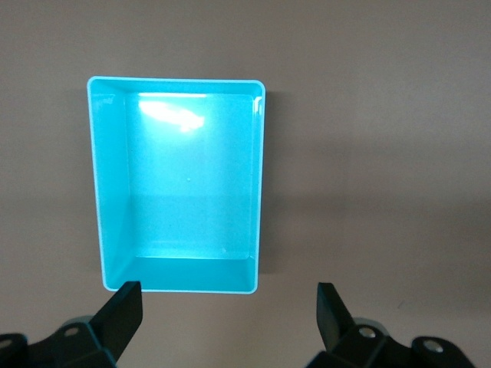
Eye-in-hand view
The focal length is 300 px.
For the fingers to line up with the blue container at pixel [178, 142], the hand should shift 4.4 in to the left.
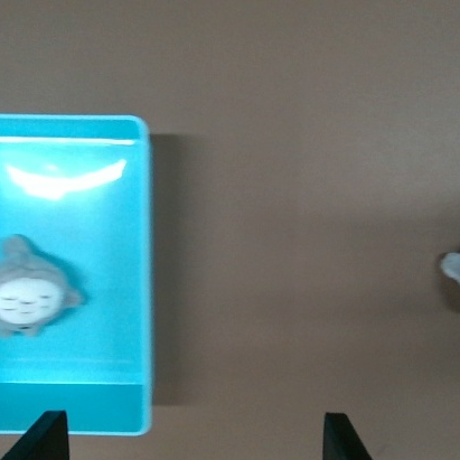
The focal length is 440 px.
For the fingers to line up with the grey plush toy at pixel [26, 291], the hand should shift 7.8 in to the left.
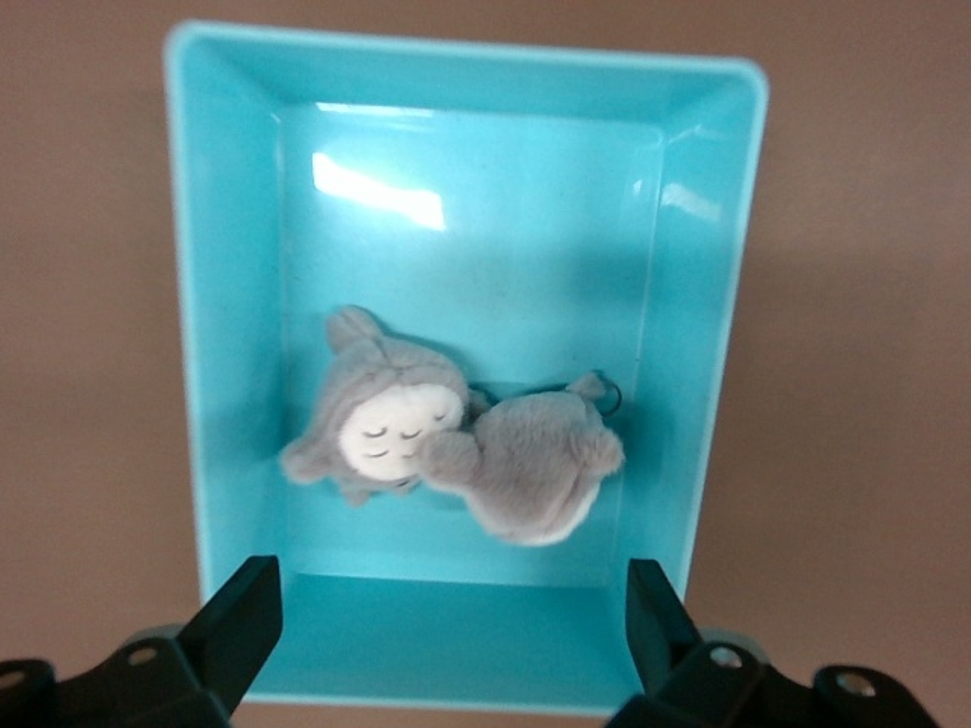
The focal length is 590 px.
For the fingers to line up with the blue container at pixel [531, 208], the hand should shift 1.3 in to the right.
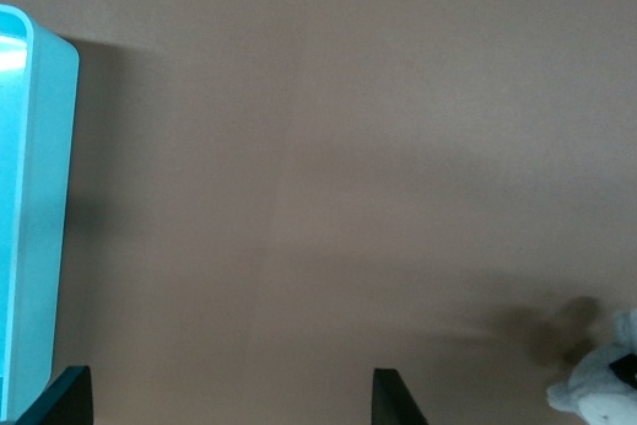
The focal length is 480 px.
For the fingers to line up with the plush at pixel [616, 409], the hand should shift 10.6 in to the right.
